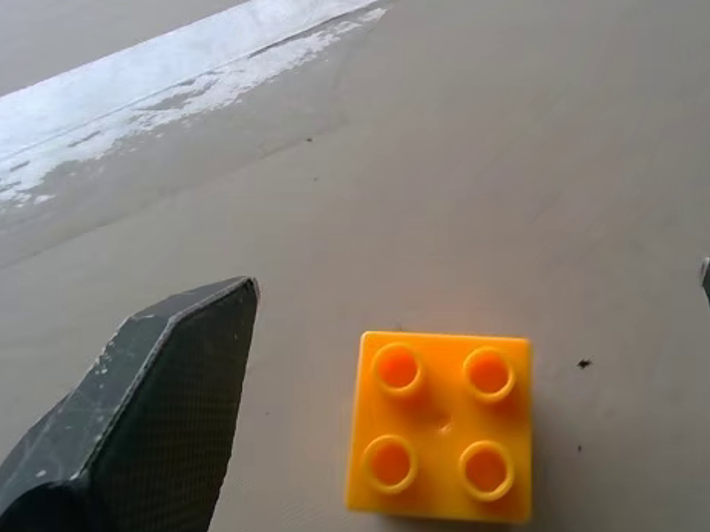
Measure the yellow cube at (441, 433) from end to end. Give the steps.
Real span ≈ 3.1 cm
Endpoints: (437, 517), (447, 336)
Apparent span = sqrt((447 - 437)^2 + (517 - 336)^2) = 181 px
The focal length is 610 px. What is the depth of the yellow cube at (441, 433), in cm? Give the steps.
Distance from the camera = focal length * real span / apparent span = 610 * 3.1 / 181 = 10.4 cm
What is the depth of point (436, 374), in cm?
11.0
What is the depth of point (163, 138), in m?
0.176
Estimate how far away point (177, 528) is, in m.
0.069
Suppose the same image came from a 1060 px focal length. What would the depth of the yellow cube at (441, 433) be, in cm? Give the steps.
Distance from the camera = focal length * real span / apparent span = 1060 * 3.1 / 181 = 18.2 cm
